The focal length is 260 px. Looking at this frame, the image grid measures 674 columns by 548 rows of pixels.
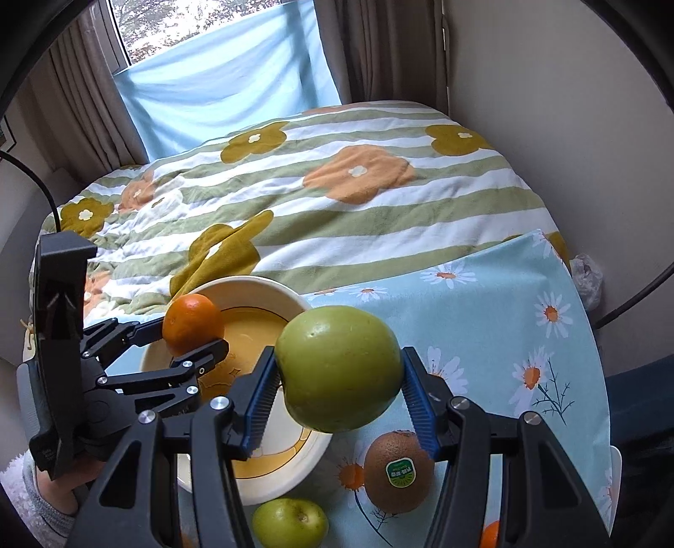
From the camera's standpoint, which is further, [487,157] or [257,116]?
[257,116]

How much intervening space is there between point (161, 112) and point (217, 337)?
1.49 metres

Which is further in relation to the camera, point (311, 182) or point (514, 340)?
point (311, 182)

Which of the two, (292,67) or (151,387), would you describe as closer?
(151,387)

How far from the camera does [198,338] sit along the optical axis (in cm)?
17.7

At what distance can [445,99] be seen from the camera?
0.93 meters

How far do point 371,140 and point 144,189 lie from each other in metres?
0.94

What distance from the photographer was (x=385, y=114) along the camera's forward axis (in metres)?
0.81

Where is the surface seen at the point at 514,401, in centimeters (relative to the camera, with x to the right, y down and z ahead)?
(15.2, 9.8, 16.9)

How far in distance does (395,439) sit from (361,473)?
0.156ft

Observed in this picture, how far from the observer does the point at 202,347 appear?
0.17 m

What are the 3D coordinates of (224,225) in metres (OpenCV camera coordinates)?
(-0.293, -0.160, 0.612)

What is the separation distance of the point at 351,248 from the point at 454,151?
47.0 cm

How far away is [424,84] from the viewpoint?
91.5 centimetres

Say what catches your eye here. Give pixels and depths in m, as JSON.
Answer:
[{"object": "daisy cloth", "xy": [497, 295], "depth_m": 0.222}, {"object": "green apple", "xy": [339, 371], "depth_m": 0.090}]

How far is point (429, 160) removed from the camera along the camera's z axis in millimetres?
633

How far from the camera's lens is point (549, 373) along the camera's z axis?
6.77 inches

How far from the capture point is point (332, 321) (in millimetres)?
101
